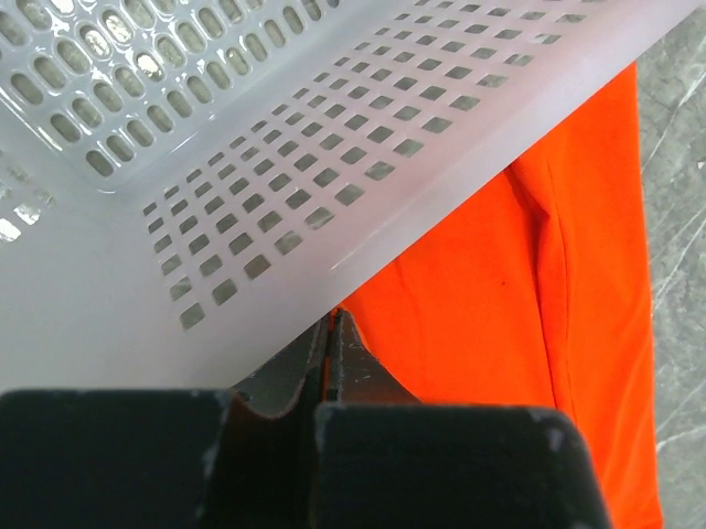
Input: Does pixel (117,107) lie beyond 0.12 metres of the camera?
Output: yep
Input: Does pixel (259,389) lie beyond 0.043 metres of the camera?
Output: yep
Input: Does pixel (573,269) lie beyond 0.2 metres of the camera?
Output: yep
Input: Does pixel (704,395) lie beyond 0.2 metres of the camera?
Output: yep
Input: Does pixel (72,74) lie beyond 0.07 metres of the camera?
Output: yep
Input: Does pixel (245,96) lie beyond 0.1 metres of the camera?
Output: yep
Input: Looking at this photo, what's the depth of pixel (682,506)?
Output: 0.510 metres
